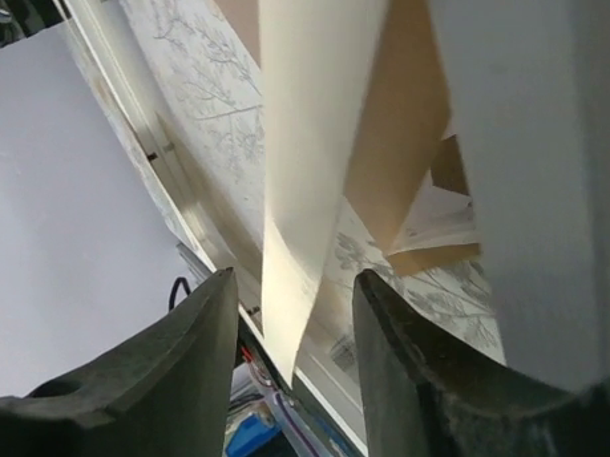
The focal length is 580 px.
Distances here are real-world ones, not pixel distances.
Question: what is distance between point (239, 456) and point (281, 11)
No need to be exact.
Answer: Roughly 1.16 meters

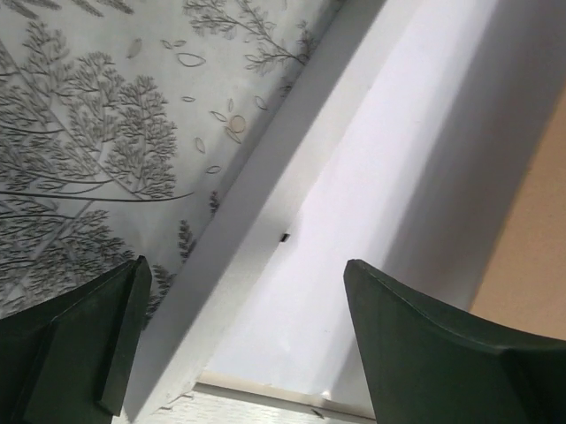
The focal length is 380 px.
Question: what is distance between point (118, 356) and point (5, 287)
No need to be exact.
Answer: Roughly 0.05 meters

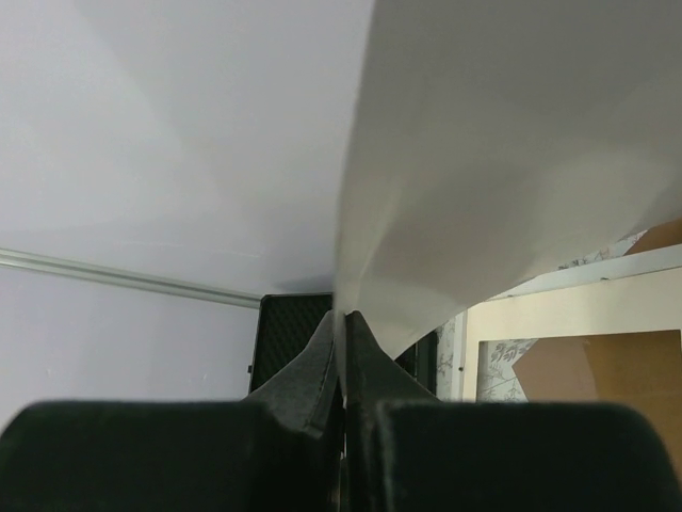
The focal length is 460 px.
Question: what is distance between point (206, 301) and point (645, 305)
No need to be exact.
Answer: Roughly 0.93 meters

